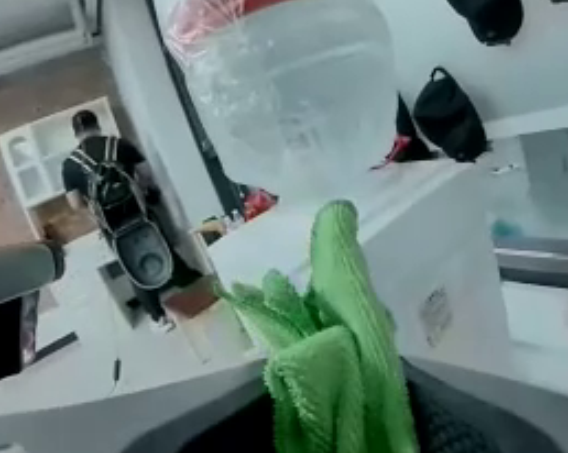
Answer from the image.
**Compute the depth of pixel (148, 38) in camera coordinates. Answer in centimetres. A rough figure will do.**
224 centimetres.

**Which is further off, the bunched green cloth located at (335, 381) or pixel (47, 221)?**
Pixel (47, 221).

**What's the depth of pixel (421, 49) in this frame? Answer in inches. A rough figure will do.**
29 inches.

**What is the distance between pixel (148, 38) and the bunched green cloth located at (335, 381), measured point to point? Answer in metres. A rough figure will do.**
2.79 metres.

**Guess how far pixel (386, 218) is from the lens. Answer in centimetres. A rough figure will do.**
29 centimetres.

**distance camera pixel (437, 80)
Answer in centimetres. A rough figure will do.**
71 centimetres.

